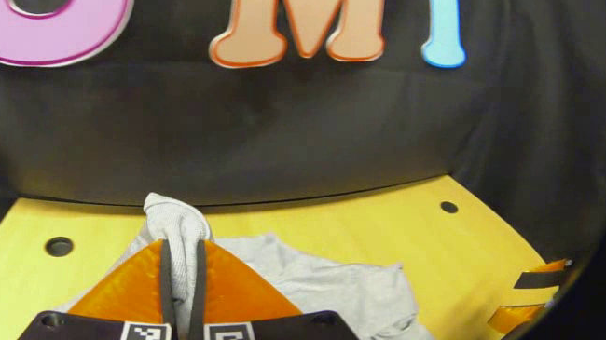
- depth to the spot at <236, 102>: 42.8 cm
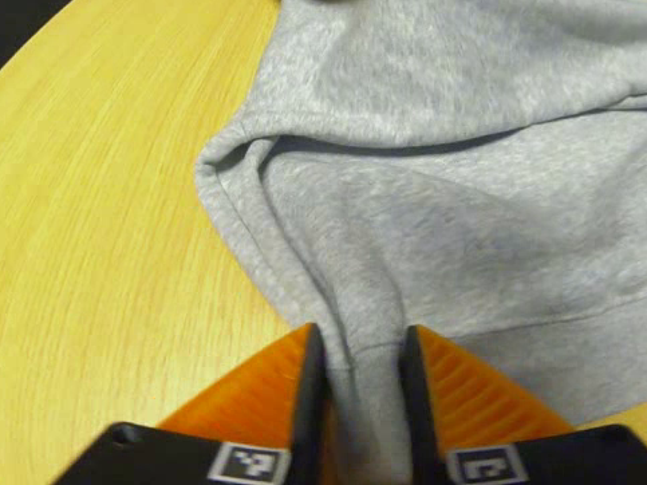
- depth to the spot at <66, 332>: 16.2 cm
